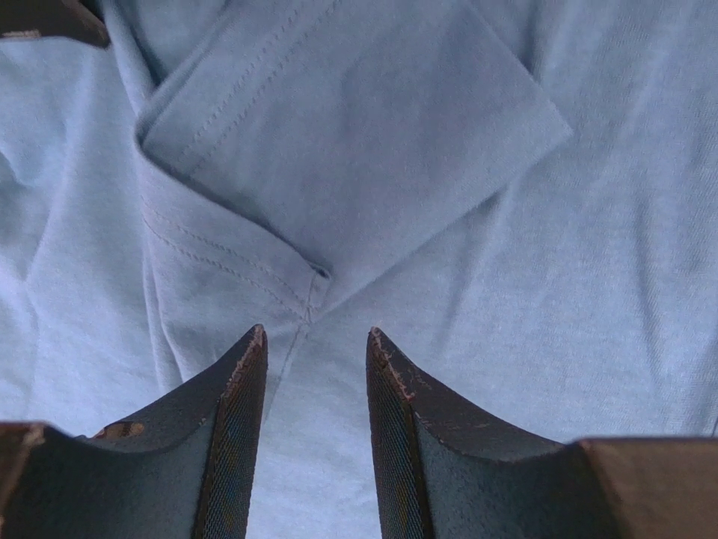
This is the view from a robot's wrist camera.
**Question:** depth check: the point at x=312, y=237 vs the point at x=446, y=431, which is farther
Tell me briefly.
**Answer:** The point at x=312, y=237 lies farther out.

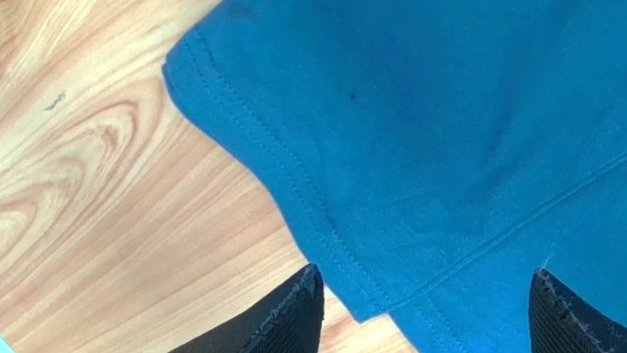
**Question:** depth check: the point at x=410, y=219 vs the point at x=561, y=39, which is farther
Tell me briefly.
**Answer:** The point at x=410, y=219 lies farther out.

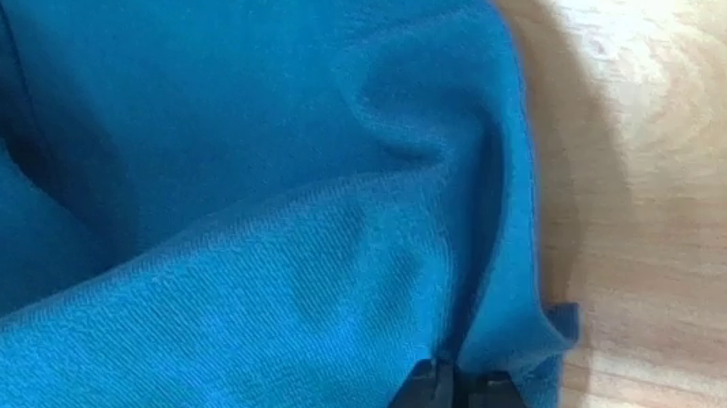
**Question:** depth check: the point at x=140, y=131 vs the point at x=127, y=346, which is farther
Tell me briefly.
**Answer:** The point at x=140, y=131 lies farther out.

